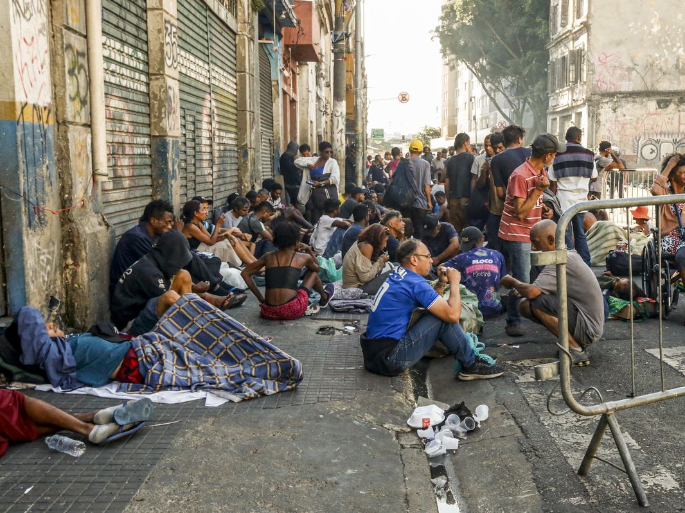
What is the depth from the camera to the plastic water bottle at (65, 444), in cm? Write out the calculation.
Edge pixels: (44, 438), (85, 450)
Real span across the line of sight ≈ 20.0 cm
Span in the image = √((85 - 44)² + (450 - 438)²) = 43 px
Focal length ≈ 810 px
Distance from the camera = focal length × real span / span in the image = 810 × 20.0 / 43 = 376.7 cm
